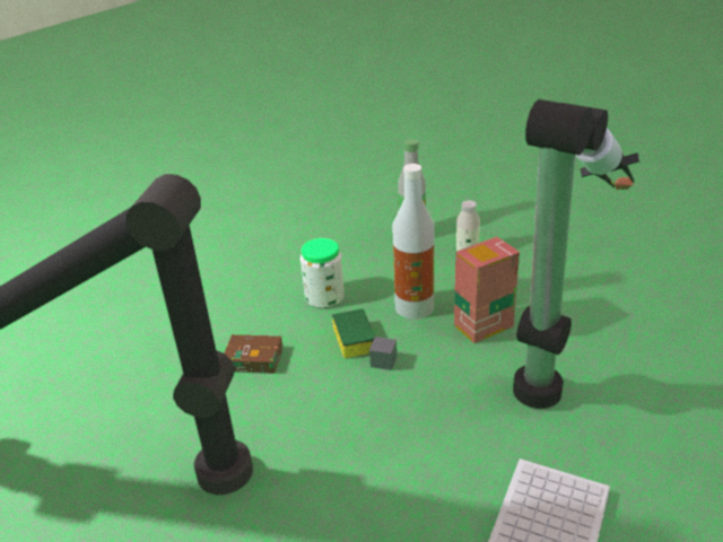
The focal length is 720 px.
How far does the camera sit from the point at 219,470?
3.452 feet

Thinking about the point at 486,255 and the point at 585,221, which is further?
the point at 585,221

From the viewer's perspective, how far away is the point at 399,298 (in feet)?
4.530

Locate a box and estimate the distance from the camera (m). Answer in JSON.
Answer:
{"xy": [254, 352], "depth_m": 1.285}

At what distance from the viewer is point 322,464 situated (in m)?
1.099

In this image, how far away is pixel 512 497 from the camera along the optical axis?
1.010 metres

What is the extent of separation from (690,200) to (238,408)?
1179mm

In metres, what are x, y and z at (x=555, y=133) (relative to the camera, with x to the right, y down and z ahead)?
(0.239, -0.169, 0.893)

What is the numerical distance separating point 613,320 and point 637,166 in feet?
2.246

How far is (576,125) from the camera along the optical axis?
34.53 inches

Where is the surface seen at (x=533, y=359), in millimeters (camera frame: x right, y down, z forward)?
(272, 140, 1140)

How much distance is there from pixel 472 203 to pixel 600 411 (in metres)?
0.526

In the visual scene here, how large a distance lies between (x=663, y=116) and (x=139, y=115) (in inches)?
64.64

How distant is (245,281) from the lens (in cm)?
152.6

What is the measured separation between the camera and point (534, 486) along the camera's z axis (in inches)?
40.34

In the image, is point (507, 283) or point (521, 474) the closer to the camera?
point (521, 474)

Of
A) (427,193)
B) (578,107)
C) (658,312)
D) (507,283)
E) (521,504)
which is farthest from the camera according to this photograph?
(427,193)

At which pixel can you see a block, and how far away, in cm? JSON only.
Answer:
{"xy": [383, 353], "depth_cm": 125.3}

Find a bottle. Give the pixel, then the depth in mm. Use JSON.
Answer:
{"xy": [468, 226], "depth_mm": 1510}

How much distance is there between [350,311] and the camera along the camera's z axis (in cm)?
136.3
